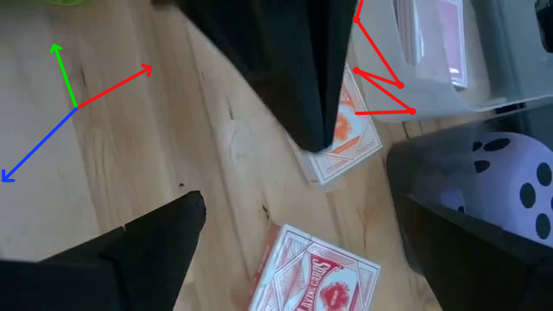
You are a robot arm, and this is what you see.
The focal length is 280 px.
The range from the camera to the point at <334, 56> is 9.8cm.
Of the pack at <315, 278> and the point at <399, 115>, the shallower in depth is the pack at <315, 278>.
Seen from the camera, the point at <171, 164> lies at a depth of 18.1cm.
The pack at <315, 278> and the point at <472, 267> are 13.4cm apart.
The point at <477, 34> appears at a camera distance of 31.3cm.
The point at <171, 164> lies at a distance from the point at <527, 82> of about 34.8cm.
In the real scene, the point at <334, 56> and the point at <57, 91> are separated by 15.9cm, point to point.
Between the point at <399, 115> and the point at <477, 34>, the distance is 18.7cm.
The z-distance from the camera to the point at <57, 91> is 16.0cm.
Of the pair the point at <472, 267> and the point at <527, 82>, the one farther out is the point at <527, 82>.
